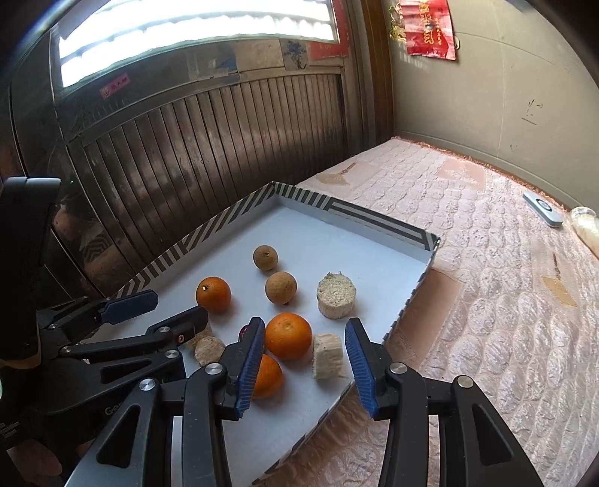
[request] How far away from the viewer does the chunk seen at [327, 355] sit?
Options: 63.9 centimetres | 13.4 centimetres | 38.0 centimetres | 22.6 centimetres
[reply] 13.4 centimetres
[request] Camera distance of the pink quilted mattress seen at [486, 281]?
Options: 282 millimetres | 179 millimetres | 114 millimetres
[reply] 179 millimetres
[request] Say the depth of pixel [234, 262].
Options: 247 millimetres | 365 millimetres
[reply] 247 millimetres
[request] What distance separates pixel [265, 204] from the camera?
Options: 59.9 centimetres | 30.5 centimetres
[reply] 30.5 centimetres
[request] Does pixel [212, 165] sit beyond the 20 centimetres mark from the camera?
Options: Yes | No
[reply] Yes
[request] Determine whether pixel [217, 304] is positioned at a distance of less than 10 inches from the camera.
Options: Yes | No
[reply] Yes
